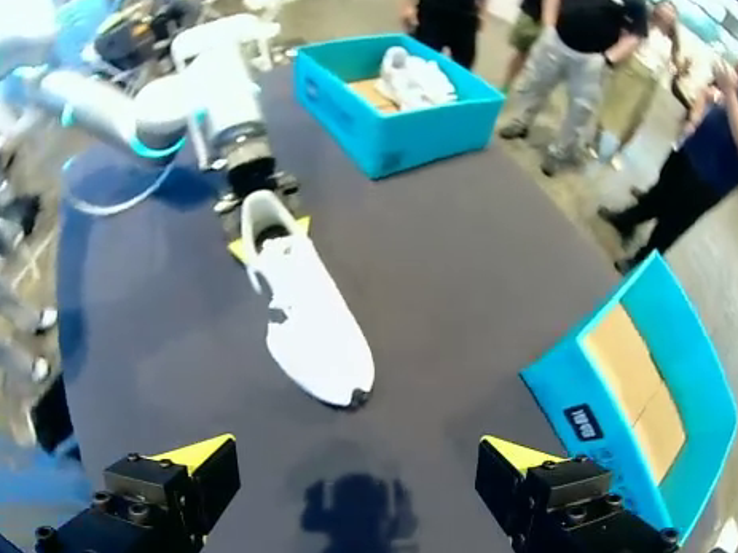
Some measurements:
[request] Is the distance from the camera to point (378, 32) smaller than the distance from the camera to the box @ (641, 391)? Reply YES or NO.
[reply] NO
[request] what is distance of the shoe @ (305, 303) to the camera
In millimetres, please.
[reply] Somewhere near 374 mm.
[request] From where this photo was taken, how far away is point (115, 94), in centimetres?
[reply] Close to 40.6 cm.
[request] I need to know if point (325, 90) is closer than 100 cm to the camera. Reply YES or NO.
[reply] YES
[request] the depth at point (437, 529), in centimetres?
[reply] About 32.3 cm from the camera.
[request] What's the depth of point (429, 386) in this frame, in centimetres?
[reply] Somewhere near 42.0 cm.
